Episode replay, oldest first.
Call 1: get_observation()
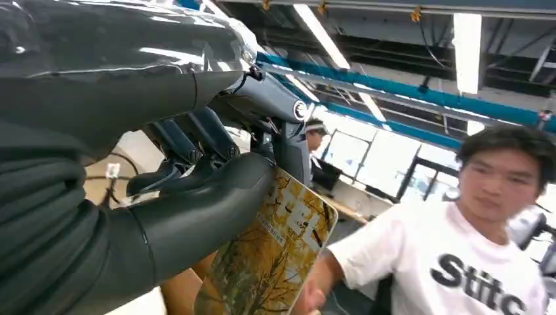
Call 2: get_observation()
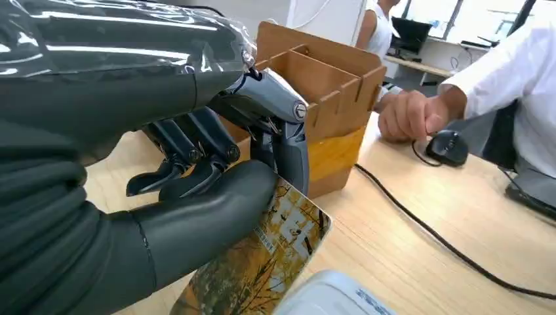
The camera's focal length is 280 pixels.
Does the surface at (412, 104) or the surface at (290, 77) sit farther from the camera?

surface at (412, 104)

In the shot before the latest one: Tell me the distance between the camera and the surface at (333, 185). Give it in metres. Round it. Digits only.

2.5

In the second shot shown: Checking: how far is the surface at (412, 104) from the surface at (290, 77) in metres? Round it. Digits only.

0.2

